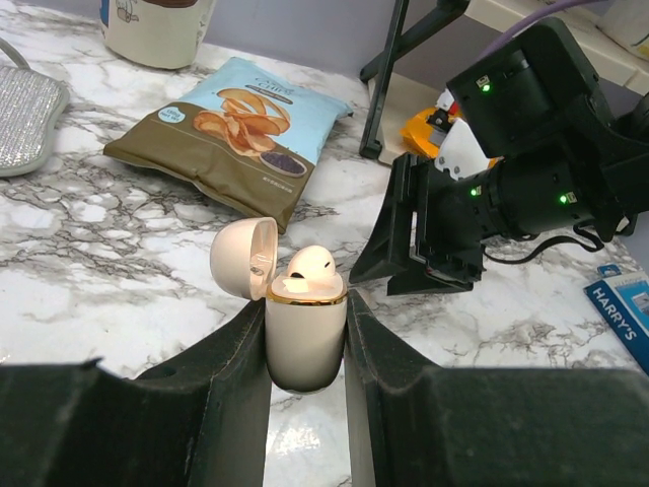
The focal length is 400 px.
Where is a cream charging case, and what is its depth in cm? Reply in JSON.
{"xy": [305, 304], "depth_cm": 10.6}
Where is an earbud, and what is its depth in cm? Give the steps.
Location: (311, 263)
Edge pixels: (290, 262), (334, 262)
Size in pixels = 334 - 290 = 44 px
Real size ≈ 1.5 cm
Depth = focal length × real size / size in pixels = 400 × 1.5 / 44 = 13.6 cm
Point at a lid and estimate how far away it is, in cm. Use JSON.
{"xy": [244, 248], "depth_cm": 11.6}
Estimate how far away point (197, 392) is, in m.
0.056
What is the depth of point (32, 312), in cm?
29.5
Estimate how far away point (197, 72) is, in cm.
54.7
